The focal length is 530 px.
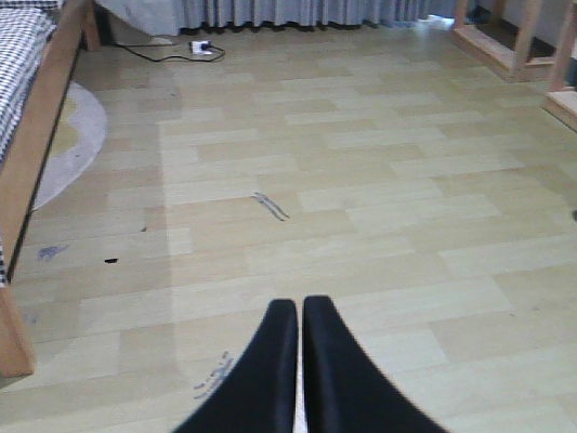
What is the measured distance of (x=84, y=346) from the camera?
1079 millimetres

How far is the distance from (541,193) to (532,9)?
3.549ft

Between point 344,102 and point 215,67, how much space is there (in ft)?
2.002

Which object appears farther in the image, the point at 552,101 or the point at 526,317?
the point at 552,101

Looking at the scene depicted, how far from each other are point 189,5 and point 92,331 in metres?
1.881

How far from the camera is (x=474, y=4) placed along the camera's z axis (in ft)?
10.686

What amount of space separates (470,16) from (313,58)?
3.737 ft

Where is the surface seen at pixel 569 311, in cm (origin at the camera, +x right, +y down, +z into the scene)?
(74.0, 24.9, 141.5)

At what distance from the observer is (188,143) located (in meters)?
1.741

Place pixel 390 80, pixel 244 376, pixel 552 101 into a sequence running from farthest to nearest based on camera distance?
1. pixel 390 80
2. pixel 552 101
3. pixel 244 376

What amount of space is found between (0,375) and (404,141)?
5.183ft

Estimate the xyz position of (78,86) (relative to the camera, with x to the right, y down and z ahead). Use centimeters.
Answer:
(-79.1, -49.3, 203.6)

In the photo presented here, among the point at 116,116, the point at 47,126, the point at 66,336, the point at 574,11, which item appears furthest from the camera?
the point at 574,11

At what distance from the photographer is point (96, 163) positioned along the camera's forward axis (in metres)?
1.620

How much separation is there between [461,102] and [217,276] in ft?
5.520

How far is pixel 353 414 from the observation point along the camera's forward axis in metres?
0.073

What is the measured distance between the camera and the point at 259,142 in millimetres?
1760

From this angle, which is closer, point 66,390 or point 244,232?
point 66,390

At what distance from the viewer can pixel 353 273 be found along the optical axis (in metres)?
1.252

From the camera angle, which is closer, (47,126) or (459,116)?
(47,126)

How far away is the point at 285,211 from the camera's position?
144.8 centimetres

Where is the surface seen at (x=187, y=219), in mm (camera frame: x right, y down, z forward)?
(-264, 7, 1415)

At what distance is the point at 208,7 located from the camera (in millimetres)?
2570
